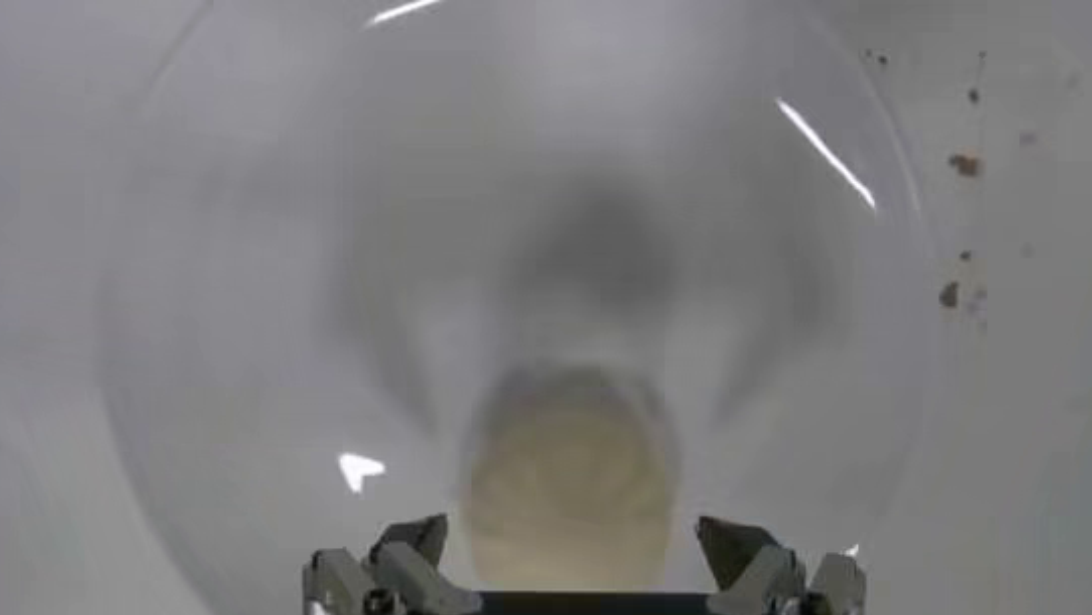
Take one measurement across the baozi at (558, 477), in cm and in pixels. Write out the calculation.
Real size: about 8.5 cm
Edge pixels: (470, 477), (675, 477)
Size in the image = 675 - 470 = 205 px
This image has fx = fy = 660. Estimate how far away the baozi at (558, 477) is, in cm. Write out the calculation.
Distance from the camera = focal length * real size / size in the image = 660 * 8.5 / 205 = 27.4 cm
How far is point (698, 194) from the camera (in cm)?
26.8
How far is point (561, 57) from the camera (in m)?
0.254
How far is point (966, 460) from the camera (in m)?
0.293
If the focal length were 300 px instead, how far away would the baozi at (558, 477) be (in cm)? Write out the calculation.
Distance from the camera = focal length * real size / size in the image = 300 * 8.5 / 205 = 12.4 cm
